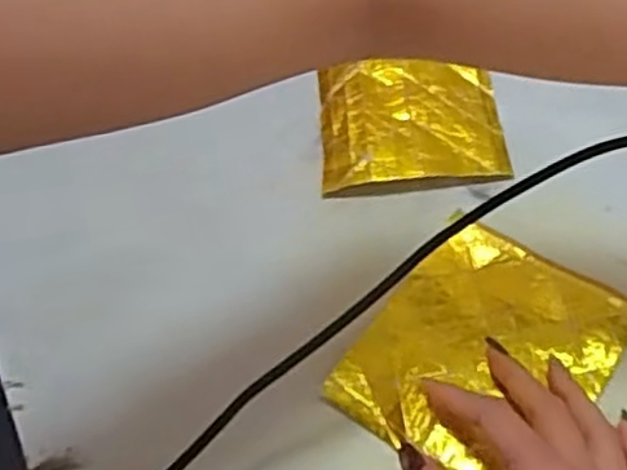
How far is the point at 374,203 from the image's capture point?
493 mm

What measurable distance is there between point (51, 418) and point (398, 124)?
245mm

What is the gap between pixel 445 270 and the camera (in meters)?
0.461

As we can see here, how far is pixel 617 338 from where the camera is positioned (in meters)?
0.429

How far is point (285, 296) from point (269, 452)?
8.7cm

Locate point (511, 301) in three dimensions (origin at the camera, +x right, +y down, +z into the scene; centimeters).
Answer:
(10.3, 3.4, 44.9)

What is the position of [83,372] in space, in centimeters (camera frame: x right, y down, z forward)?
(-11.5, 6.8, 46.0)

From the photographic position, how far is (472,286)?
0.455 meters

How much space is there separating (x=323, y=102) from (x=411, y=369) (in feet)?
0.608

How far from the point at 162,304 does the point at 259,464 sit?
0.355 ft

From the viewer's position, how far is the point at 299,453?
418 millimetres

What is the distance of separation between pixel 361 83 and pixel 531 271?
0.163 meters

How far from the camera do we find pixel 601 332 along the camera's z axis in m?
0.432

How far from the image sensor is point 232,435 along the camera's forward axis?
1.395 ft

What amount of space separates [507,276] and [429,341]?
54 mm

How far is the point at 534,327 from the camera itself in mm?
442

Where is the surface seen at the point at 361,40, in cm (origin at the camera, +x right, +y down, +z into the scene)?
(1.7, -6.9, 30.1)

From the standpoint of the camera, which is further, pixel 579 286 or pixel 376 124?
pixel 376 124

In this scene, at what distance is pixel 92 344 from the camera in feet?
1.533
